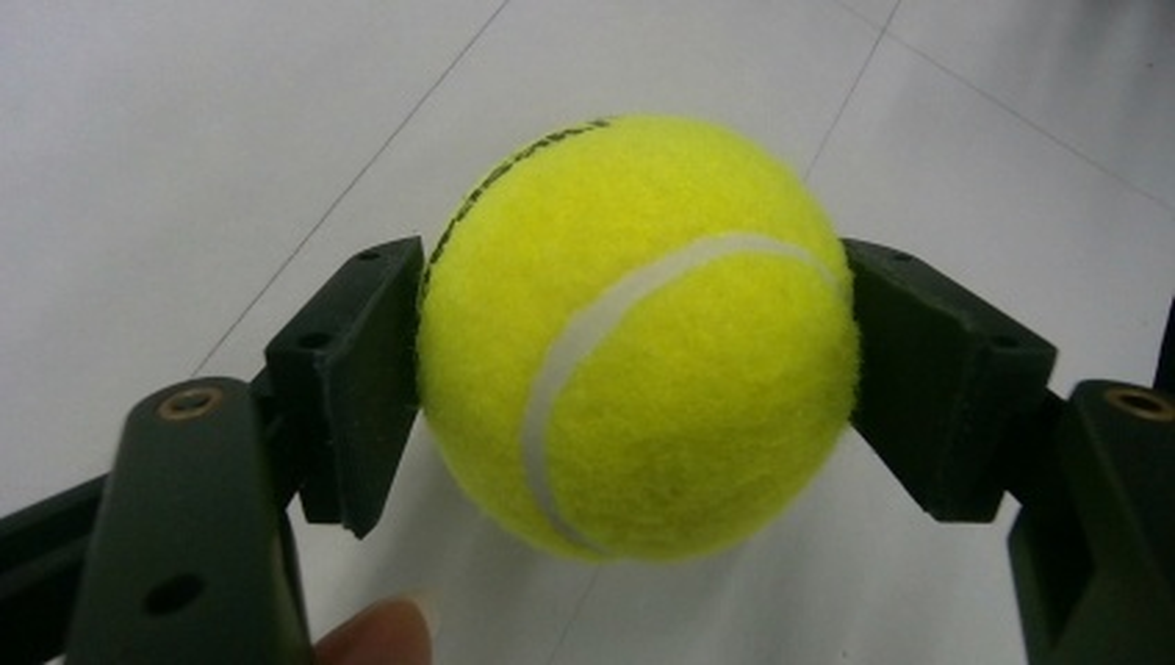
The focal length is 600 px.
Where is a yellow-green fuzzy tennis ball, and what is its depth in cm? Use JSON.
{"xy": [638, 331], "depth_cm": 7.2}
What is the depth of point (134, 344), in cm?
12.1
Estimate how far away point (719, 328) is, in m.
0.07
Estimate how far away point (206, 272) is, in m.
0.13
